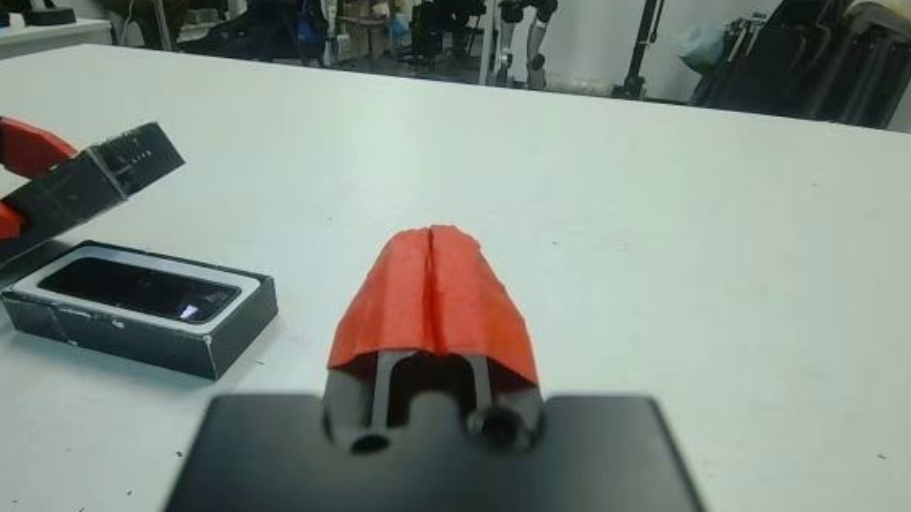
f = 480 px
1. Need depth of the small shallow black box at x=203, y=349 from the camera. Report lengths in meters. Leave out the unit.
0.187
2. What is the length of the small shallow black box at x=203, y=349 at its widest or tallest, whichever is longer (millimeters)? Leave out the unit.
105
